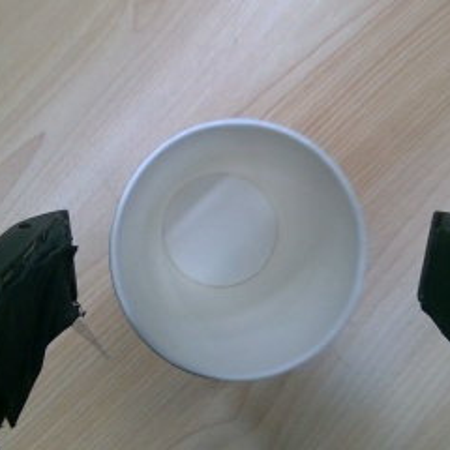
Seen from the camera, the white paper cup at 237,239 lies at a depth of 192 mm.
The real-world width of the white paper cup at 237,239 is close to 71 mm.
